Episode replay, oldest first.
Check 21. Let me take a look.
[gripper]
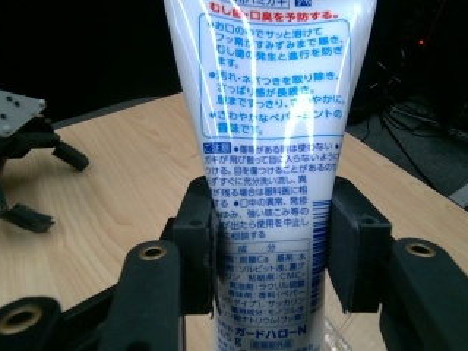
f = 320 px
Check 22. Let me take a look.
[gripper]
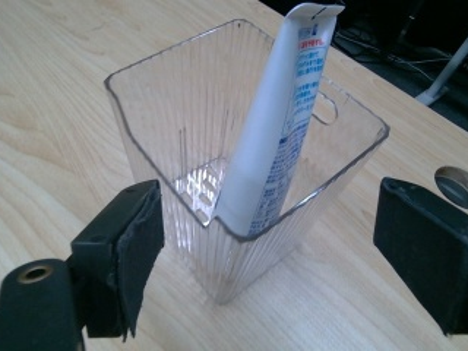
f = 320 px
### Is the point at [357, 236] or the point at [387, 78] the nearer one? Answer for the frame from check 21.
The point at [357, 236].

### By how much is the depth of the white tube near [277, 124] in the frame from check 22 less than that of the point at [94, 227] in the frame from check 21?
8.2 in.

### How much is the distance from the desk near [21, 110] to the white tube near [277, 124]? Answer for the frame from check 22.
~9.7 in.

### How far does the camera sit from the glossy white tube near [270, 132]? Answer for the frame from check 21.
~3.1 in.

